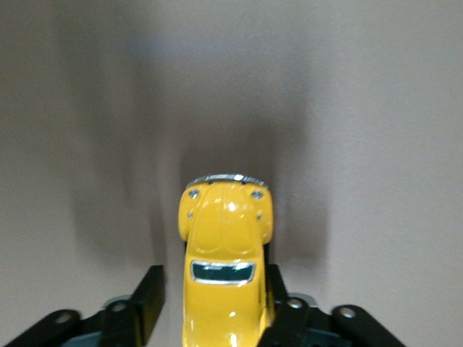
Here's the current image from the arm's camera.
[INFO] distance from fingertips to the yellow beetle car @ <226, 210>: 59 mm
